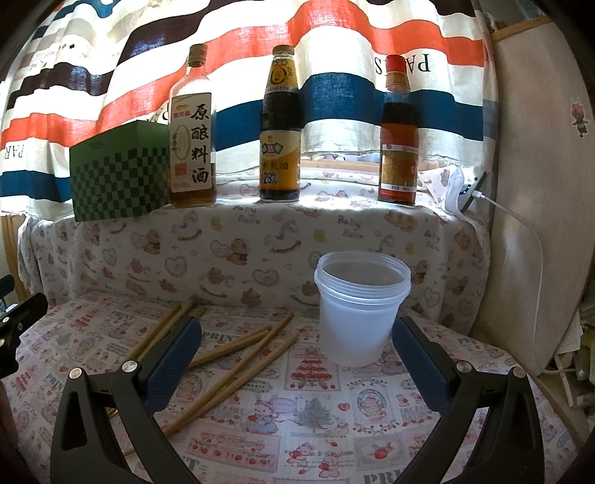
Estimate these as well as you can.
Q: distance from camera to the point at 194,147?
A: 26.2 centimeters.
Q: Distance from the point at 396,91 to the point at 424,392?
A: 37.9 centimeters.
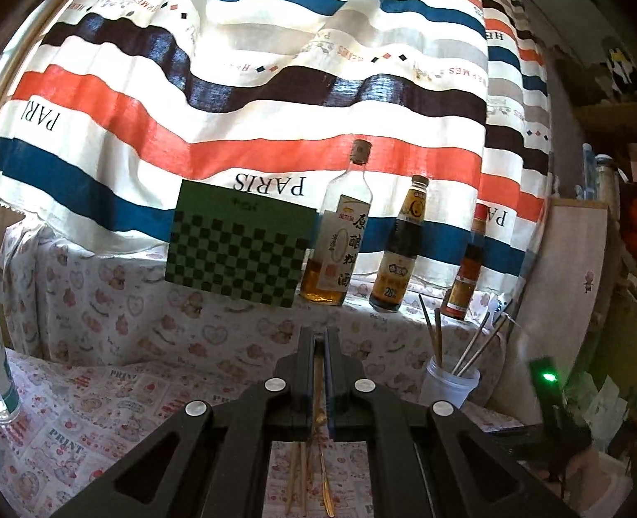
Q: distance from camera to the point at 478,136?
A: 35.9 centimeters.
Q: Distance from the point at 166,143 to the point at 478,136?
A: 53.1 centimeters.
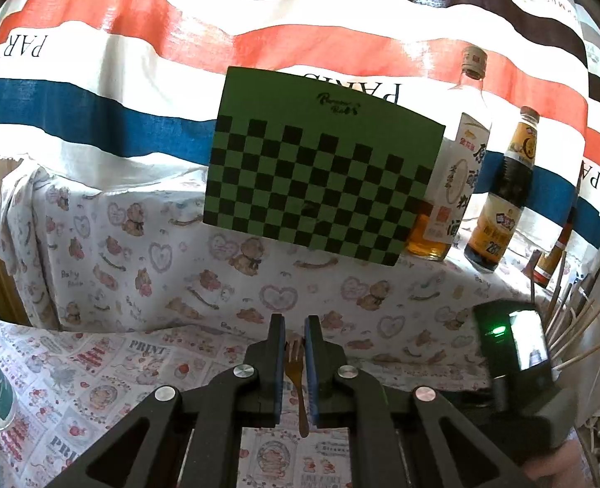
Q: distance from camera to the point at 383,208?
A: 19.6 centimeters.
Q: Distance from the point at 329,52 to the point at 256,61?
A: 8.3 centimeters.
